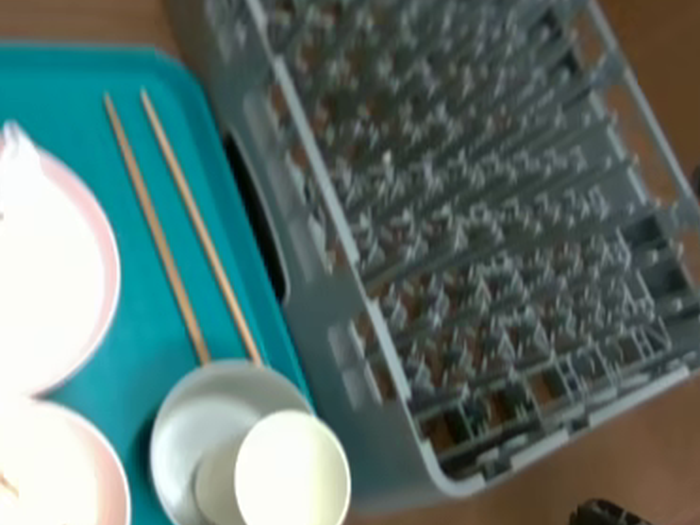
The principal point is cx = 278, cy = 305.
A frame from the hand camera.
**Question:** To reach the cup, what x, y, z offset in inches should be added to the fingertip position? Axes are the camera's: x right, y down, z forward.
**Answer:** (-0.1, 2.5, 9.8)

